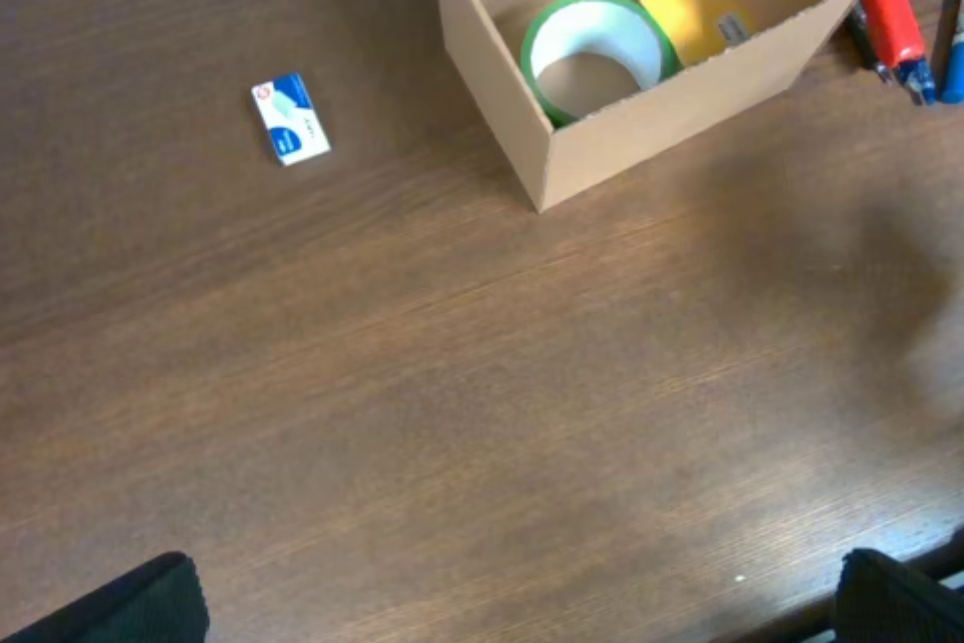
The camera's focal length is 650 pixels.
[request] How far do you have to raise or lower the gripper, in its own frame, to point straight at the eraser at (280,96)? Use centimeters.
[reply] Move the gripper 3.9 cm up.
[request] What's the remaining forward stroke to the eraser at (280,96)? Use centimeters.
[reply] 36.4 cm or so.
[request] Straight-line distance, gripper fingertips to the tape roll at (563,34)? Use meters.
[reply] 0.390 m from the fingertips.
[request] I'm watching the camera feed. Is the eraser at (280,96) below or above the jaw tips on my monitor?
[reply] In the shot, the eraser at (280,96) is above the jaw tips.
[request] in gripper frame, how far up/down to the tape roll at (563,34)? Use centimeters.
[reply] The gripper should go 7.4 cm up.
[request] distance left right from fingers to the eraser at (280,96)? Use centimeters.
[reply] Roughly 15.6 cm left for the eraser at (280,96).
